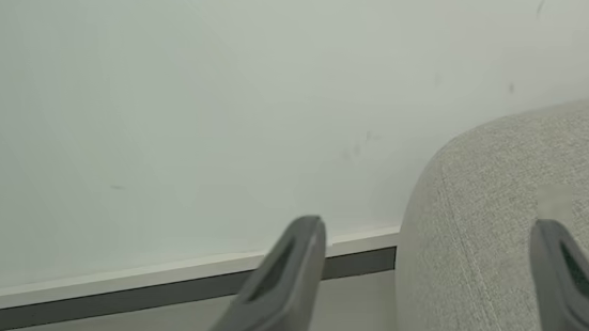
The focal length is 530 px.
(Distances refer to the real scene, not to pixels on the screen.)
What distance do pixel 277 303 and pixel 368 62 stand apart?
529 mm

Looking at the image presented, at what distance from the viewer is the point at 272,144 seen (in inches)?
25.65

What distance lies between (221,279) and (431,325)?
513 millimetres

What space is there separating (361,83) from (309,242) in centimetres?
52.2

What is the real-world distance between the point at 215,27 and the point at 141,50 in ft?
0.27

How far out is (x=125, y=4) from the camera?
583mm

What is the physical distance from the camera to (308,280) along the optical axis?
95 millimetres

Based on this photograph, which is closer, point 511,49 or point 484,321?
point 484,321

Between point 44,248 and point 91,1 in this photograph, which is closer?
point 91,1

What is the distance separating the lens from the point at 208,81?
0.62 meters

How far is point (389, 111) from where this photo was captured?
0.62 metres

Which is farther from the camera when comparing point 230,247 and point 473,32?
point 230,247

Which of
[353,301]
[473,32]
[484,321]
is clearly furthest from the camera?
[353,301]

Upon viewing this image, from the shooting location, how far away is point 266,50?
59.4 centimetres

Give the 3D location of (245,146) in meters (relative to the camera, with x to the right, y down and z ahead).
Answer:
(-0.056, -0.021, 0.655)

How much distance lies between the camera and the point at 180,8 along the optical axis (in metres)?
0.58

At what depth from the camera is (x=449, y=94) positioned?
602mm

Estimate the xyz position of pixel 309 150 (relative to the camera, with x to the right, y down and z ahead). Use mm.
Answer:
(18, -18, 651)

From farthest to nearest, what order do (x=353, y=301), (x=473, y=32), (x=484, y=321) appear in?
1. (x=353, y=301)
2. (x=473, y=32)
3. (x=484, y=321)

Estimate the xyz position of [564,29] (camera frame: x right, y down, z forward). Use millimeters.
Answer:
(304, -160, 550)

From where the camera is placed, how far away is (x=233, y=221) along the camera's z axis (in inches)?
28.00

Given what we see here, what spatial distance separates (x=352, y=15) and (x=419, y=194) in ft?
0.89

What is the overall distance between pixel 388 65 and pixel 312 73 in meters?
0.09
